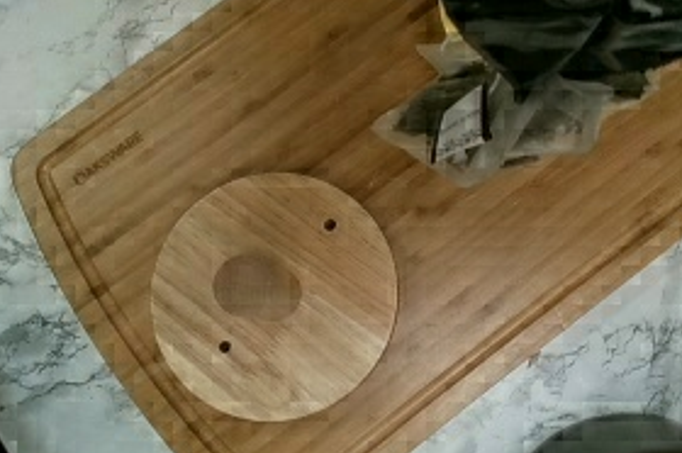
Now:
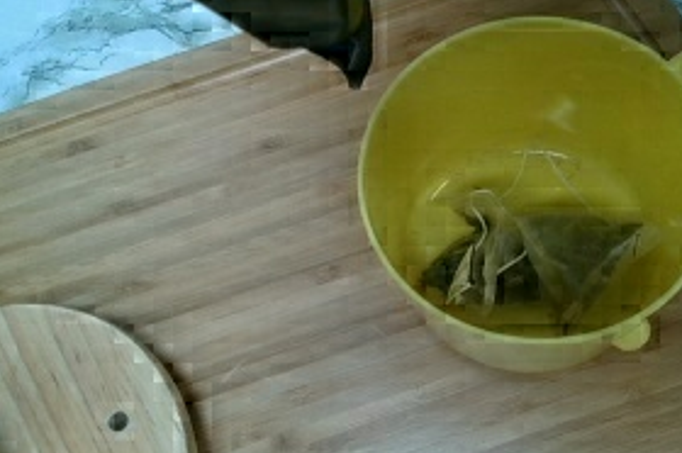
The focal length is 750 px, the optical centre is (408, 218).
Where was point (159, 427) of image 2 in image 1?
[356, 219]
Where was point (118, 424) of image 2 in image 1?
[330, 226]
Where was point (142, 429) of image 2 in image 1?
[346, 224]
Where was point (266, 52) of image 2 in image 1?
out of view
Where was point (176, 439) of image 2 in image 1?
[369, 222]
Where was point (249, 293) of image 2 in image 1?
[362, 132]
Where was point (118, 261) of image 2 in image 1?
[266, 141]
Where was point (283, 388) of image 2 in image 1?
[408, 180]
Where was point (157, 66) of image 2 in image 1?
[226, 4]
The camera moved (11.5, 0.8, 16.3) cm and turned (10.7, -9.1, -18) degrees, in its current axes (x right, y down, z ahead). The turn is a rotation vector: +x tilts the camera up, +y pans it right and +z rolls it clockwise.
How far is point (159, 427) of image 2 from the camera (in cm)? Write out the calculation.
Same point in image 1: (356, 219)
Lens distortion: small
With the camera's turn undone = (356, 219) rotated by (-10.7, 9.1, 18) degrees = (454, 361)
Parallax in x = 454 - 159 = 295 px
Pixels from centre = 454 - 408 = 46 px
Depth = (focal length × move right - pixels from centre × move ahead) / parallax = (750 × 11.5 - 46 × 16.3) / 295 = (8625 - 749.8) / 295 = 7875.2 / 295 = 26.7 cm
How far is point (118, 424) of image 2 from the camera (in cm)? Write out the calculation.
Same point in image 1: (330, 226)
Lens distortion: small
With the camera's turn undone = (330, 226) rotated by (-10.7, 9.1, 18) degrees = (427, 359)
Parallax in x = 427 - 118 = 309 px
Pixels from centre = 427 - 408 = 19 px
Depth = (focal length × move right - pixels from centre × move ahead) / parallax = (750 × 11.5 - 19 × 16.3) / 309 = (8625 - 309.7) / 309 = 8315.3 / 309 = 26.9 cm
